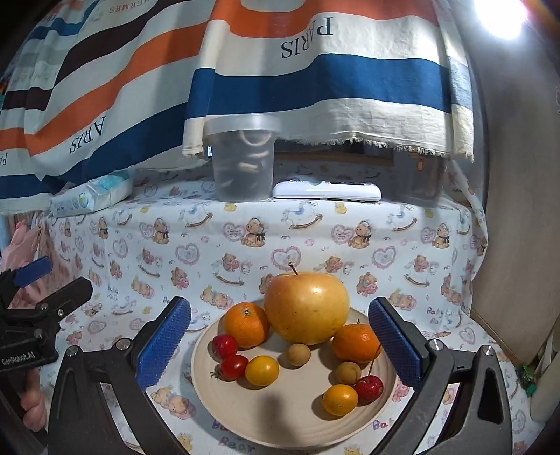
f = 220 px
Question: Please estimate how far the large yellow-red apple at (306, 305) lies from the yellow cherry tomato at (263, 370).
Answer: That's roughly 70 mm.

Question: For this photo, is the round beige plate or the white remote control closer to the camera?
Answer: The round beige plate, by the look of it.

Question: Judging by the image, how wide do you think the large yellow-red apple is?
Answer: Maybe 84 mm.

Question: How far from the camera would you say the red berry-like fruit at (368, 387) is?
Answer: Around 134 mm.

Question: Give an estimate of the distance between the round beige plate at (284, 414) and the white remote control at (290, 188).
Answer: Looks like 248 mm.

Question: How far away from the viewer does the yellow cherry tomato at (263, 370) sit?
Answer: Somewhere near 157 mm.

